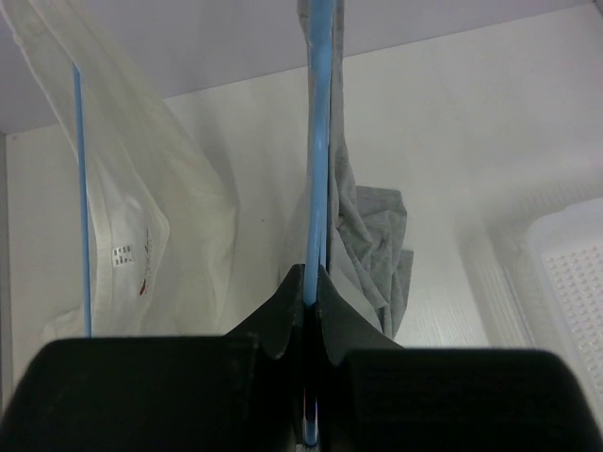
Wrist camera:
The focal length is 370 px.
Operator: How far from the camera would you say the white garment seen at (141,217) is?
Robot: The camera is 30.2 cm from the white garment seen at (141,217).
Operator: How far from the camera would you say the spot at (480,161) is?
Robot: The camera is 54.0 cm from the spot at (480,161).
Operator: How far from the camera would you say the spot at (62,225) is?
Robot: The camera is 53.4 cm from the spot at (62,225).
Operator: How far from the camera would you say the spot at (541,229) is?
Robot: The camera is 40.9 cm from the spot at (541,229).
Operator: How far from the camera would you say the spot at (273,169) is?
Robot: The camera is 54.6 cm from the spot at (273,169).
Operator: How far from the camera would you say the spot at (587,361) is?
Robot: The camera is 46.9 cm from the spot at (587,361).
